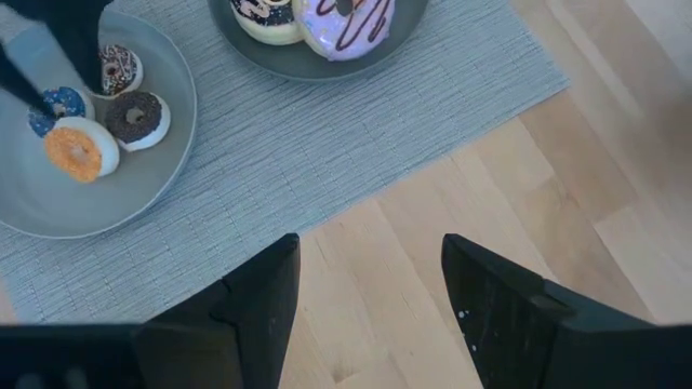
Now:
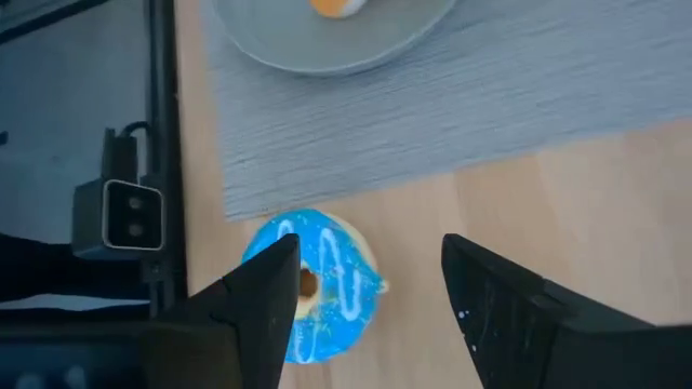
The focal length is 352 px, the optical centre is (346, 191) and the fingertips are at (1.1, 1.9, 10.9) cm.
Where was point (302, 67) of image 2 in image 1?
[93, 231]
